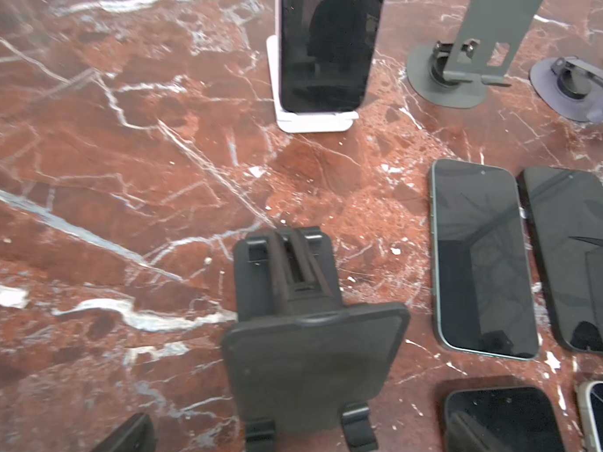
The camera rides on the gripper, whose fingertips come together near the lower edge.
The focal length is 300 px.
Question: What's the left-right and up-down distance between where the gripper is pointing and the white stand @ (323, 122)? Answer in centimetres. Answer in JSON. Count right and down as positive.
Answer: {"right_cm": 2.3, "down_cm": -7.5}

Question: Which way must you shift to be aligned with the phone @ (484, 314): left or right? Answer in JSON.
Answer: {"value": "right"}

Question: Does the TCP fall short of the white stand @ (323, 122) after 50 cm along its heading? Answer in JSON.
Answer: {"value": false}

